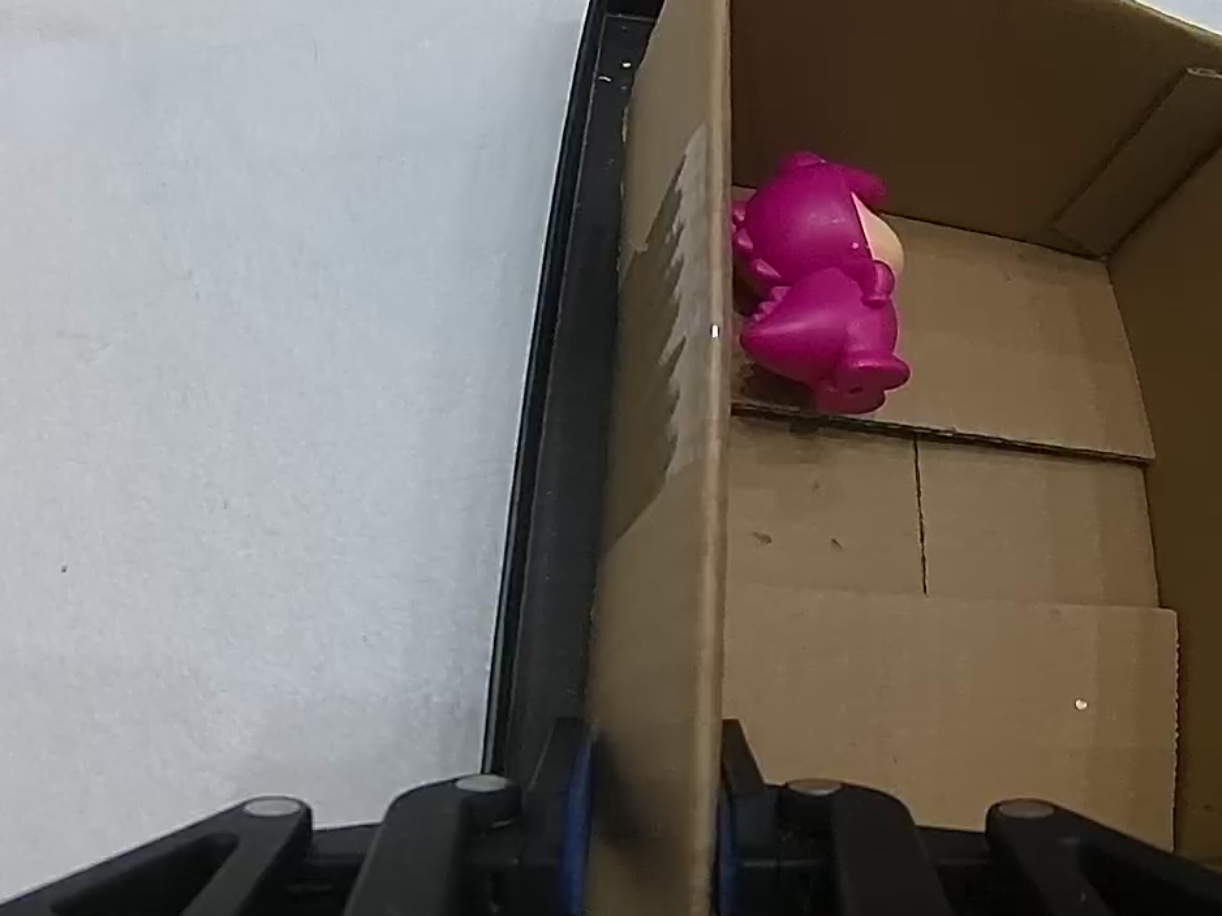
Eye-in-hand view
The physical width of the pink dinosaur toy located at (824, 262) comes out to three centimetres.
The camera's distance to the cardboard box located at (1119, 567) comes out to twenty-four centimetres.
